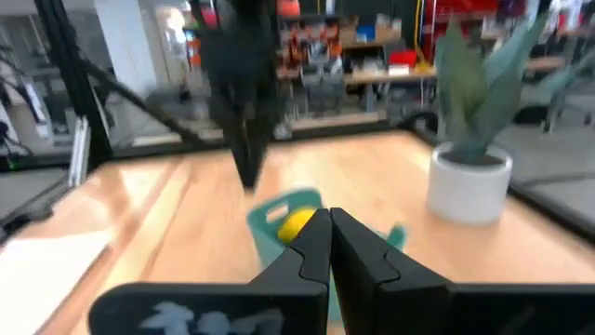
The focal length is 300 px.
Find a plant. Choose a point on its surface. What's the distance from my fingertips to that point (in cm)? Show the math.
Where the fingertips would meet: pixel (328, 219), depth: about 10.9 cm
Plant: pixel (480, 84), depth: about 32.2 cm
Forward = object depth - fingertip depth = 32.2 - 10.9 = 21.3 cm
Right of the fingertips: about 18.5 cm
Down from the fingertips: about -11.0 cm
Straight-line distance = sqrt(forward^2 + right^2 + down^2) = sqrt(21.3^2 + 18.5^2 + (-11.0)^2) = 30.3 cm
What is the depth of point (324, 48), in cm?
204.5
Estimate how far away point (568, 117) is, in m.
3.339
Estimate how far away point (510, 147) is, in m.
2.690
